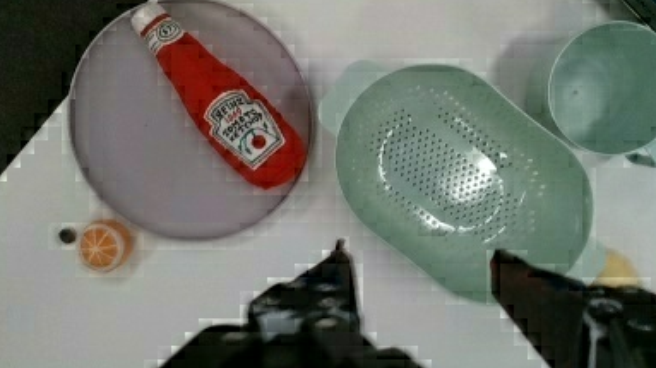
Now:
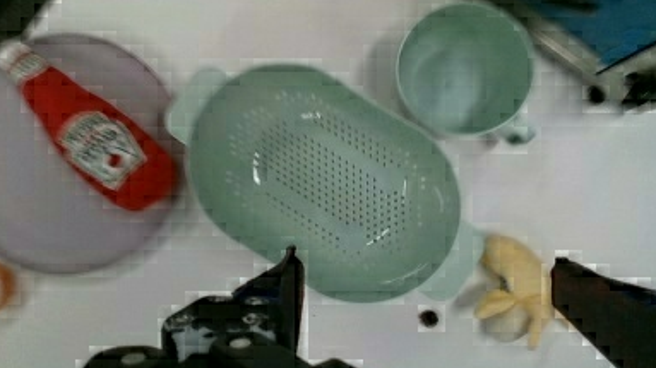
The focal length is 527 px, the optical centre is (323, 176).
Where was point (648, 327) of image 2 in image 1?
on the gripper
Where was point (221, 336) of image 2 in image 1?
on the gripper
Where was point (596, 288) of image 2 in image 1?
on the gripper
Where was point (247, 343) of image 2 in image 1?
on the gripper
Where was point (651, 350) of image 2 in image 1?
on the gripper
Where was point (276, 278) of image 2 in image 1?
on the gripper
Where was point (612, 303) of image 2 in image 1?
on the gripper
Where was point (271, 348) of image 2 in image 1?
on the gripper
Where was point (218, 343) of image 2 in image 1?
on the gripper
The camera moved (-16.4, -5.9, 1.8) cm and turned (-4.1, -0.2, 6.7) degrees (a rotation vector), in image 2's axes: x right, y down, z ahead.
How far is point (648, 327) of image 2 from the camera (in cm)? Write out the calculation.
Match in image 1: it moves with the camera, so can't triangulate
Estimated depth ≈ 12.4 cm
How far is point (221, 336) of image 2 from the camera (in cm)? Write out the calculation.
Match in image 1: it moves with the camera, so can't triangulate
Estimated depth ≈ 10.5 cm
